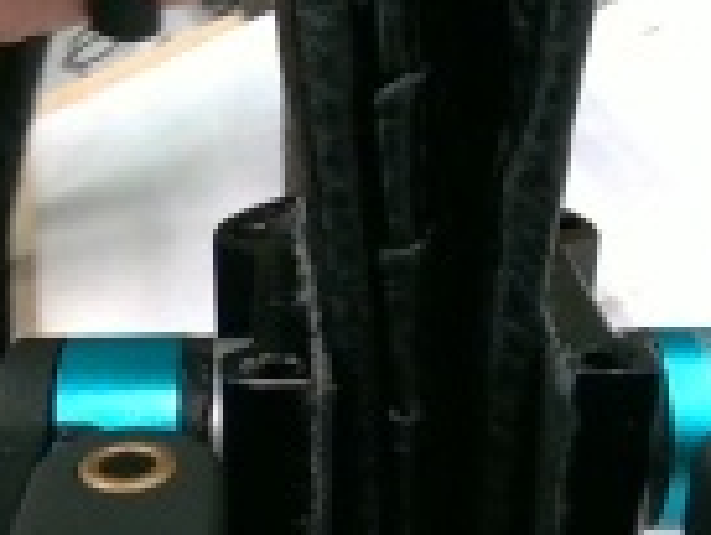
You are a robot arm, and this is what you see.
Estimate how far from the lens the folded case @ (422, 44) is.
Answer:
8.6 cm
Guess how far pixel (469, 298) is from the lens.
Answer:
8.9 cm
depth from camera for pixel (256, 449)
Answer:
8.5 cm
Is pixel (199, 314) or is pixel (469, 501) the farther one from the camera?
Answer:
Pixel (199, 314)
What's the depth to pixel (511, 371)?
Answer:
8.8 cm
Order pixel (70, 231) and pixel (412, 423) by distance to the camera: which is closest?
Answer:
Pixel (412, 423)
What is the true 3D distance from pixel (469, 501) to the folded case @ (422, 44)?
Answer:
3.6 cm
